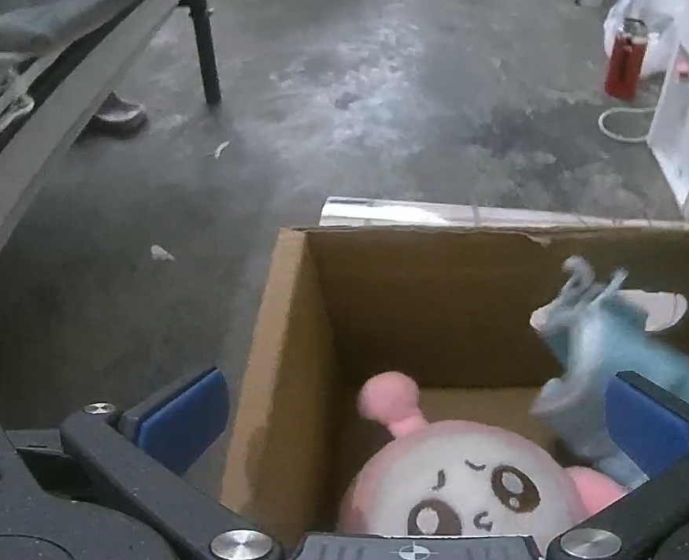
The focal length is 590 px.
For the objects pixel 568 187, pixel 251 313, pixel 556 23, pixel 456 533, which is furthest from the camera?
pixel 556 23

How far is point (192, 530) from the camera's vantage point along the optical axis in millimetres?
68

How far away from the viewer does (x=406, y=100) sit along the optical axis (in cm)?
120.7

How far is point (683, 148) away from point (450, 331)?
881mm

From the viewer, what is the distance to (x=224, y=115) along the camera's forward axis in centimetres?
120.1

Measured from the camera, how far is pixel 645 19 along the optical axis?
1117 mm

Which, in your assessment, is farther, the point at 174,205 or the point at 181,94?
the point at 181,94

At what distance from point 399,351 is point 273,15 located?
1.523 metres

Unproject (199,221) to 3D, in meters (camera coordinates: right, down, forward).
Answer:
(-0.247, -0.096, 0.982)

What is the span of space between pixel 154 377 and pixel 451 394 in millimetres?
597

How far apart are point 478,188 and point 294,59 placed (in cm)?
62.7

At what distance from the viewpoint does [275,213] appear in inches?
38.76

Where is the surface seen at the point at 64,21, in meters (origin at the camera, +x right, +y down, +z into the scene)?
(-0.299, -0.259, 0.524)

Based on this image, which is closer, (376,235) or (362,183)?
(376,235)

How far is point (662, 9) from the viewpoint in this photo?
1.092m

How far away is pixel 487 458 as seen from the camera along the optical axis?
194 mm

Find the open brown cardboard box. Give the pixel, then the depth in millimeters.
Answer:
[439,288], 238 millimeters

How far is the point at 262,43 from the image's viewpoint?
1.429m
